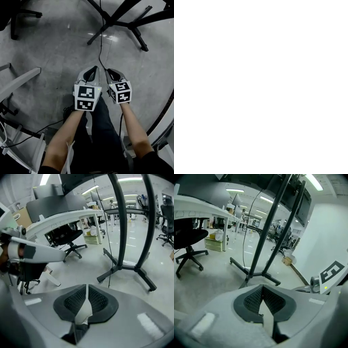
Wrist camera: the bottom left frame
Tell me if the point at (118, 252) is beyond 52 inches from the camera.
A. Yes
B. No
B
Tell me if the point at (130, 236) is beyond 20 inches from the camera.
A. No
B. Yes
B
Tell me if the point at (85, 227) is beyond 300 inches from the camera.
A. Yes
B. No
B
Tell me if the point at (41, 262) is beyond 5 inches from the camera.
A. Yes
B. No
B
